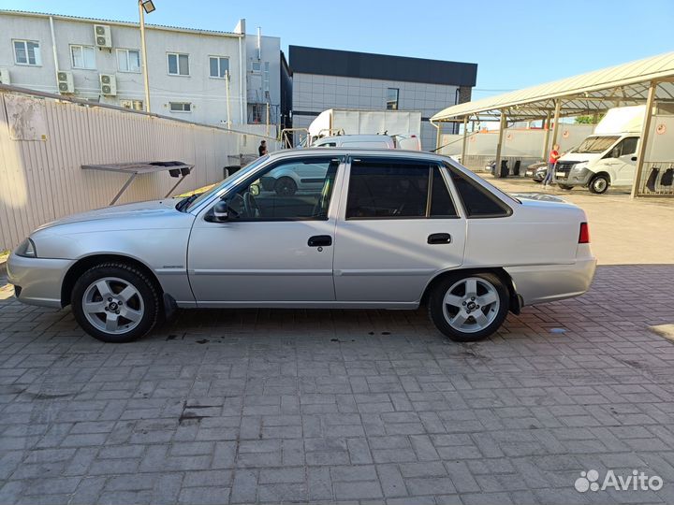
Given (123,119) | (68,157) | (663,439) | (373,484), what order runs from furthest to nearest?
(123,119)
(68,157)
(663,439)
(373,484)

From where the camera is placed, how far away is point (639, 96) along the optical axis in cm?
2283

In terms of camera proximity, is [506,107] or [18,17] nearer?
[506,107]

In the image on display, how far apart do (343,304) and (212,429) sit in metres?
1.63

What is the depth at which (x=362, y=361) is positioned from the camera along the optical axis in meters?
3.82

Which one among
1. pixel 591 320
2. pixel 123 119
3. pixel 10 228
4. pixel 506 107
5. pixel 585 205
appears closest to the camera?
pixel 591 320

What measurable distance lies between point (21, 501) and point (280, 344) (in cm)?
215

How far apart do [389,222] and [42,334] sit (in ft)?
10.9

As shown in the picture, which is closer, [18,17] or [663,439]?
[663,439]

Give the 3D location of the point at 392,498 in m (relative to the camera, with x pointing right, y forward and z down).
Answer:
(0.28, 2.34, 1.25)

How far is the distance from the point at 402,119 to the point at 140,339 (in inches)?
586

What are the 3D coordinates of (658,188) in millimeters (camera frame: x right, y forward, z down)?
(12234, 17531, -2440)

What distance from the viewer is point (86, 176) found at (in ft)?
26.8

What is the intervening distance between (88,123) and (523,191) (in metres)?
16.9

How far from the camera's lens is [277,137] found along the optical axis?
3594cm

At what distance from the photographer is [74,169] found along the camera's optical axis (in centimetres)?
783

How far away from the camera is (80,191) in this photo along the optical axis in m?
7.99

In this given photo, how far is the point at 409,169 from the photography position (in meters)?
4.12

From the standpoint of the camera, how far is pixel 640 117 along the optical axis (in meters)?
18.2

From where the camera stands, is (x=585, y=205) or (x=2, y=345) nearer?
(x=2, y=345)

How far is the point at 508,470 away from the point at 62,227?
3893 mm

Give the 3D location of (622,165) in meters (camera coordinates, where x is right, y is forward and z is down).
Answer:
(11.43, 18.42, -3.50)

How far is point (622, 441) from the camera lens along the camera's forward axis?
2836mm
